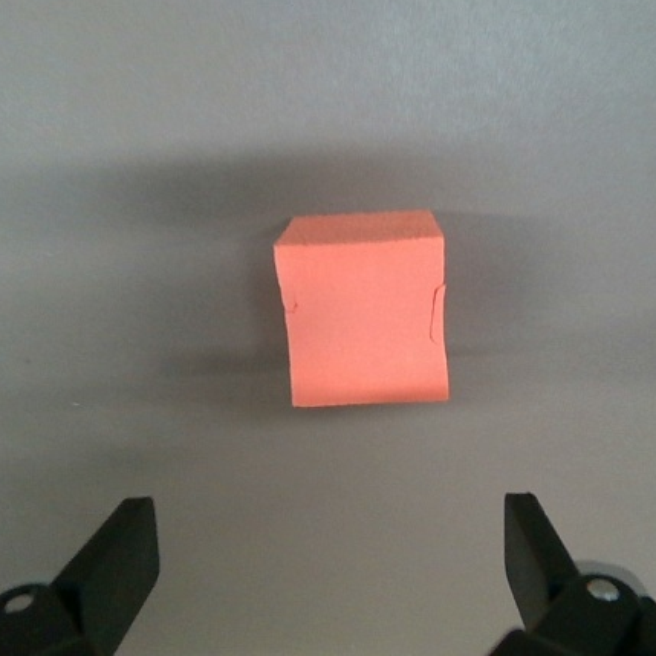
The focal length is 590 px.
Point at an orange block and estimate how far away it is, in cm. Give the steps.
Location: (363, 309)
Opposite edges: (284, 313), (444, 305)
Span in pixels = √((444 − 284)² + (313 − 305)²) = 160 px
Real span ≈ 5.9 cm
Distance = focal length × real span ÷ span in pixels = 590 × 5.9 ÷ 160 = 21.8 cm
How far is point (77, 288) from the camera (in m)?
0.271
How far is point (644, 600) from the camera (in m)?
0.104
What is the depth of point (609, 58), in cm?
23.8
